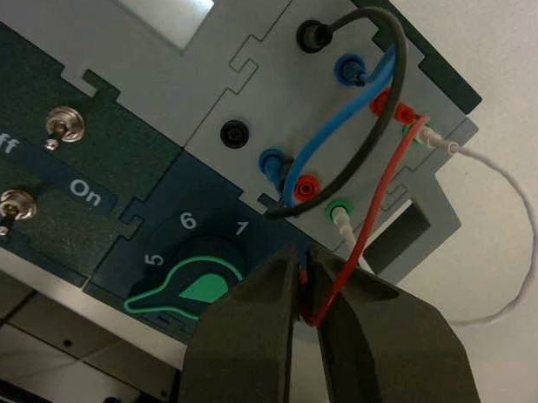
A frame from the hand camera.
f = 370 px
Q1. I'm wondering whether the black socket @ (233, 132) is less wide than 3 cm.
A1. Yes

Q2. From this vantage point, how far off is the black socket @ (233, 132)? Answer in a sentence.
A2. The black socket @ (233, 132) lies at roughly 7.0 in from the camera.

